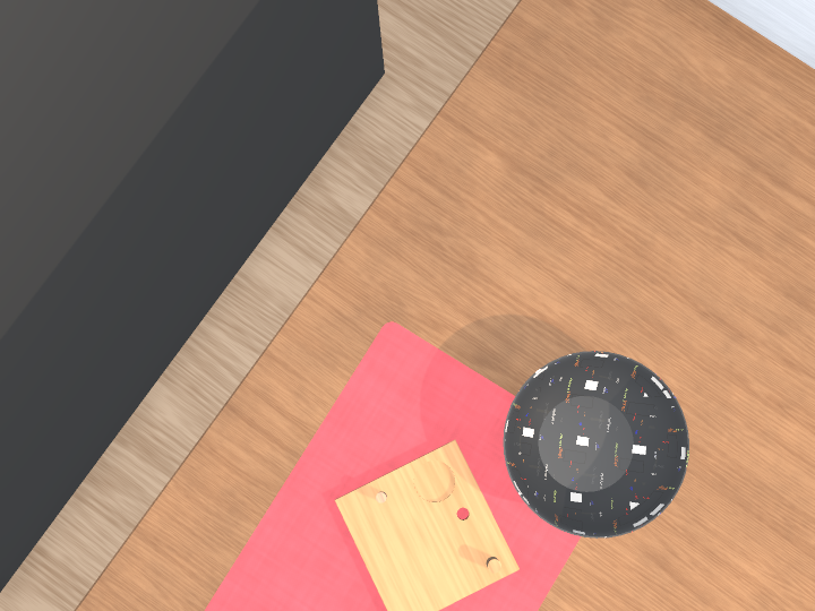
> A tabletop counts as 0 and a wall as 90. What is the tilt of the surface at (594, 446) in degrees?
0
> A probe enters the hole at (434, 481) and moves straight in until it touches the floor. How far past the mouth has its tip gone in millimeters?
4
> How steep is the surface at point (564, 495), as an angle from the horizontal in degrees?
41
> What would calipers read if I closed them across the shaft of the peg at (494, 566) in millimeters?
12
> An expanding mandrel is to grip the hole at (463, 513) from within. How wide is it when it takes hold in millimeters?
11
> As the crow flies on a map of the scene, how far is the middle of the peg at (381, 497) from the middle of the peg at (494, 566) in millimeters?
115
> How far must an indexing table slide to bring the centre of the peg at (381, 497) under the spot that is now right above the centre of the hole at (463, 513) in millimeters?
74
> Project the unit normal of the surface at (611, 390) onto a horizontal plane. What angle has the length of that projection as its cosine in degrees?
47
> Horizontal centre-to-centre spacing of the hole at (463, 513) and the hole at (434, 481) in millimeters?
38
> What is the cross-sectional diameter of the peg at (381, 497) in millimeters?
9
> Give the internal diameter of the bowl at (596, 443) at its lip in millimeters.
156
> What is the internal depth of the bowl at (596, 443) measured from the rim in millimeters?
55
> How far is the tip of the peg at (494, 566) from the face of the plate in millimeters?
22
